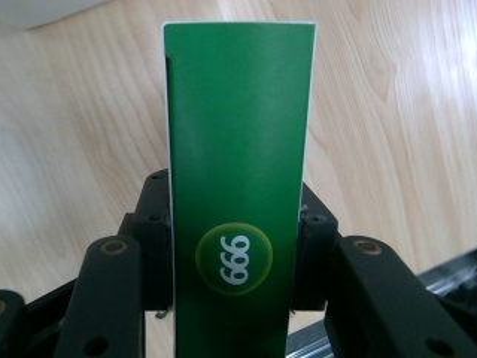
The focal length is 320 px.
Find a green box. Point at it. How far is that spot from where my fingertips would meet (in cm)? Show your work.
Where the fingertips would meet: pixel (220, 203), depth ≈ 11.2 cm
Green box: pixel (237, 63), depth ≈ 6.4 cm
Forward = object depth − fingertip depth = 6.4 − 11.2 = -4.8 cm
Right of the fingertips ≈ 0.0 cm
Down from the fingertips ≈ -3.1 cm
Straight-line distance = √(forward² + right² + down²) = √((-4.8)² + 0.0² + (-3.1)²) = 5.7 cm
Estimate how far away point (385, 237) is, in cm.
28.9
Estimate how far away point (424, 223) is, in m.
0.292
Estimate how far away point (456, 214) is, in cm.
29.6
